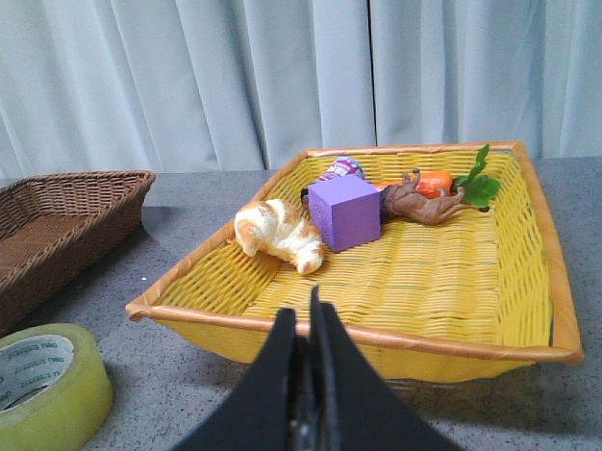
(1) What's the depth of the spot at pixel (84, 424) in this frame (centimetres)?
Solution: That's 34.0 cm.
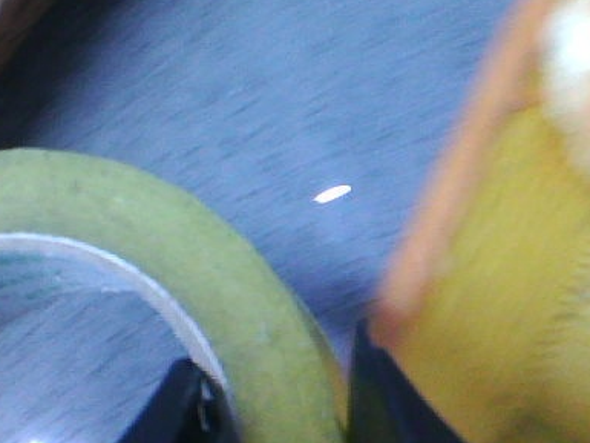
(2) What's the depth of the spot at pixel (77, 344) in this frame (centimetres)?
Solution: That's 27.7 cm.
